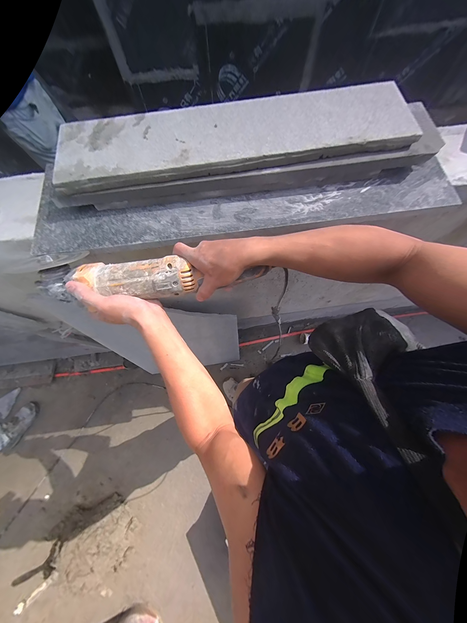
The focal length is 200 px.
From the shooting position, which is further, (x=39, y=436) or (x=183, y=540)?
(x=39, y=436)

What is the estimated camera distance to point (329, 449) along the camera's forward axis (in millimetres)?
194

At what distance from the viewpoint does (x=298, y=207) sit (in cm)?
36.6

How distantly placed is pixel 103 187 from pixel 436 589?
53.0 cm

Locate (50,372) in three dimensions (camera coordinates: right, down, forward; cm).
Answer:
(-117.1, 39.2, 130.8)

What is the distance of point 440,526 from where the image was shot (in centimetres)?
12.4

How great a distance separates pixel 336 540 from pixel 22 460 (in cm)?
181.3

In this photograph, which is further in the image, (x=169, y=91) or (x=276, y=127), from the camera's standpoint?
(x=169, y=91)

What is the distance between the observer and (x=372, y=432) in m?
0.182

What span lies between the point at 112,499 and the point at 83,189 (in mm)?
1538

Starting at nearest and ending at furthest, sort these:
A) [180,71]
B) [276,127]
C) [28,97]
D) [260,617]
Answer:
[260,617]
[276,127]
[28,97]
[180,71]

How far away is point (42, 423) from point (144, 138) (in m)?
1.696

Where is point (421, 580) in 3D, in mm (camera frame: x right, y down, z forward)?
(106, 151, 115)

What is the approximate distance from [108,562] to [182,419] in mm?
1351

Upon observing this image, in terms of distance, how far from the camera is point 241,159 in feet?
1.076

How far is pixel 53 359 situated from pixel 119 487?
0.877 m

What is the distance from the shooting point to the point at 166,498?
117.5 centimetres

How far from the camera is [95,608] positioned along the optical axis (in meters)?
1.046

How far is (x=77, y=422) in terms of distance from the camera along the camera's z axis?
4.192 ft

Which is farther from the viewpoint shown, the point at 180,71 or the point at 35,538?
the point at 180,71

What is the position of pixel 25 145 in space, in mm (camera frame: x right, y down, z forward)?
(-1158, -926, 1141)

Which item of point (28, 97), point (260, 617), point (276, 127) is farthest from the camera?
point (28, 97)

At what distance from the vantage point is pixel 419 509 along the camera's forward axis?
0.133m
